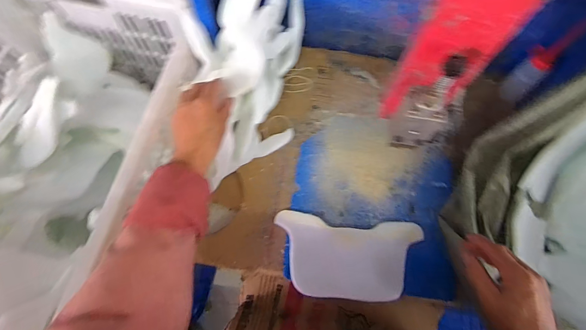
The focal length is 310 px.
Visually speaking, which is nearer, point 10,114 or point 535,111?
point 535,111

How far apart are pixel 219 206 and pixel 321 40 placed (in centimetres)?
41.1

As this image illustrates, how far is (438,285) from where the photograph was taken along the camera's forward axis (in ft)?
1.892

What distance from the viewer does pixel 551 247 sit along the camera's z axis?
1.914ft

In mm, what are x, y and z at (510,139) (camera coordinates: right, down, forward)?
(353, -41, 507)

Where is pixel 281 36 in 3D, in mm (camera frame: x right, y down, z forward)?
(-22, -247, 600)

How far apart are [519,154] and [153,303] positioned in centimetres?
56.8

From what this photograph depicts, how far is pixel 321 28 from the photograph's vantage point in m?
0.646

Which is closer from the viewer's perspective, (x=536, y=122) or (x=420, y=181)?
(x=536, y=122)

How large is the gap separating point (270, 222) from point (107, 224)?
0.264m

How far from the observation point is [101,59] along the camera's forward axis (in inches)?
31.29

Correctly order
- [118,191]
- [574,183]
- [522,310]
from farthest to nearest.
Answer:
[574,183] > [118,191] > [522,310]

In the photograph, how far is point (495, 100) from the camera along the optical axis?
0.610 meters

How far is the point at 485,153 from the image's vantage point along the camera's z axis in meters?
0.523

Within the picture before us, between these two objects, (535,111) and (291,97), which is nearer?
(535,111)

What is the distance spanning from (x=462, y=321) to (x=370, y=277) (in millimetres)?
188

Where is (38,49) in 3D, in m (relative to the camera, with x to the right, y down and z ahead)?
(-0.652, -0.296, 0.797)

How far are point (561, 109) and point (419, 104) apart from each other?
33.7 cm

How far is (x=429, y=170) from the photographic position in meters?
0.603

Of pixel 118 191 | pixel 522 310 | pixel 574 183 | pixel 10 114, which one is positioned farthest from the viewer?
pixel 10 114

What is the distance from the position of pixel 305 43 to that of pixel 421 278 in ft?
1.768

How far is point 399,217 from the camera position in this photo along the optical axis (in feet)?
1.876

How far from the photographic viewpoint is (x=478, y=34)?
0.772 feet
